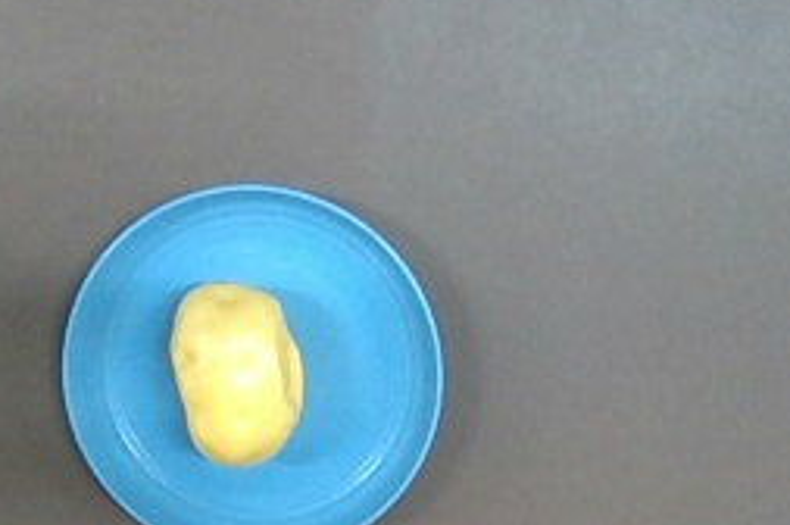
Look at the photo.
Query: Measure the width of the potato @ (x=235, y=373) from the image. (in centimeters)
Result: About 6.4 centimeters.
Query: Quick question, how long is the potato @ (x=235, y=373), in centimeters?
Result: That's around 9.4 centimeters.
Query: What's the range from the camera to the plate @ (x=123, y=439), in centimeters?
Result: Maybe 64.9 centimeters.
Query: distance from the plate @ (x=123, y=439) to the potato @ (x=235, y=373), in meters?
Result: 0.092 meters
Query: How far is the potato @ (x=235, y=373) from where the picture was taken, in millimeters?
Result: It's about 595 millimeters away.
